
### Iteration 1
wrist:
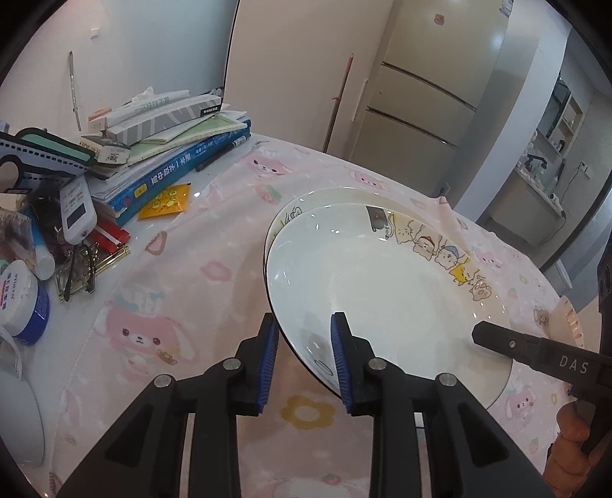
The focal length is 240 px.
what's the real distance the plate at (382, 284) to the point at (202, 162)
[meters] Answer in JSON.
{"result_m": 0.275}
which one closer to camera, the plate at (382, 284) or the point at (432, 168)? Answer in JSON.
{"result": "plate at (382, 284)"}

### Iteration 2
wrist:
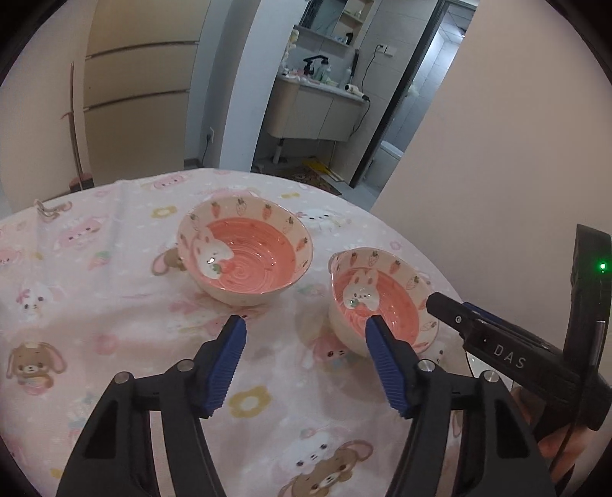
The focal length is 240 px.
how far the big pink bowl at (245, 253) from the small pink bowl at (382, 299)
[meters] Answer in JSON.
{"result_m": 0.163}
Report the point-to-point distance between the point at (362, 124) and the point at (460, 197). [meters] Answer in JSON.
{"result_m": 1.681}
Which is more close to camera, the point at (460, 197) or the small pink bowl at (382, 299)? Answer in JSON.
{"result": "small pink bowl at (382, 299)"}
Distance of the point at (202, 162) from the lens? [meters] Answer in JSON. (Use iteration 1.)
{"result_m": 0.283}

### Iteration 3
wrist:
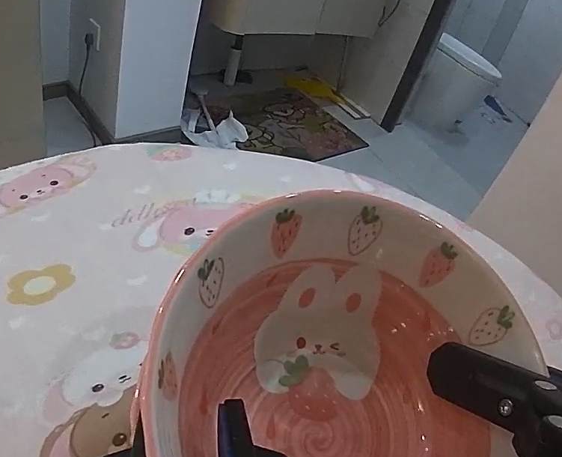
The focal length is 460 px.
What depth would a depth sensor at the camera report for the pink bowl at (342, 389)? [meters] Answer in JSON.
{"result_m": 0.155}
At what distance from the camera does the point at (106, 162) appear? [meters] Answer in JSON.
{"result_m": 0.279}

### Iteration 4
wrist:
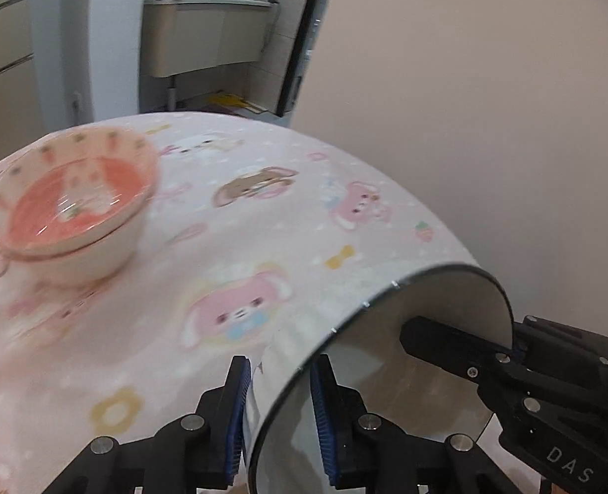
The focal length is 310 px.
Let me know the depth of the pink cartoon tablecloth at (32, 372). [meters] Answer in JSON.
{"result_m": 0.115}

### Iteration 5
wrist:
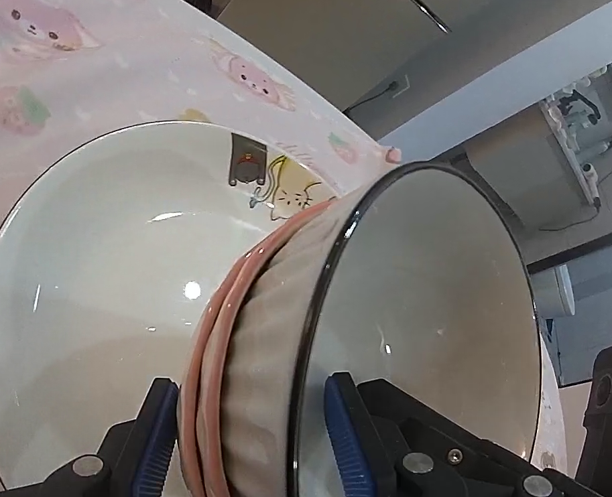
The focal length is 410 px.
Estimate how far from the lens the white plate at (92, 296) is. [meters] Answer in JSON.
{"result_m": 0.144}
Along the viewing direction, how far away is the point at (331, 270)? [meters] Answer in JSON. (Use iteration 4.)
{"result_m": 0.237}
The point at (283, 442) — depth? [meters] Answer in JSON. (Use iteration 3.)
{"result_m": 0.139}
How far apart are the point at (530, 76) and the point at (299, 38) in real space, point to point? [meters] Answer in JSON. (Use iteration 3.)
{"result_m": 1.940}
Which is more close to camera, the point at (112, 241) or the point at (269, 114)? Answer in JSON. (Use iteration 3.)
{"result": "point at (112, 241)"}
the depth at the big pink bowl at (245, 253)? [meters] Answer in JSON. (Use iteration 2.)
{"result_m": 0.249}
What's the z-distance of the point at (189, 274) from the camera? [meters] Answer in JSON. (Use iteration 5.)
{"result_m": 0.184}
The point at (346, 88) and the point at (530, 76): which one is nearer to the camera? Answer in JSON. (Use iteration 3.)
{"result": "point at (346, 88)"}
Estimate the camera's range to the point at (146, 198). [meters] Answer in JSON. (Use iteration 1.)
{"result_m": 0.210}
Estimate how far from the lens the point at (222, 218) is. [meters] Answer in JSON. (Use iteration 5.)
{"result_m": 0.198}
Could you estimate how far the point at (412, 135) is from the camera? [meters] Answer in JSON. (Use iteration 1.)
{"result_m": 0.934}
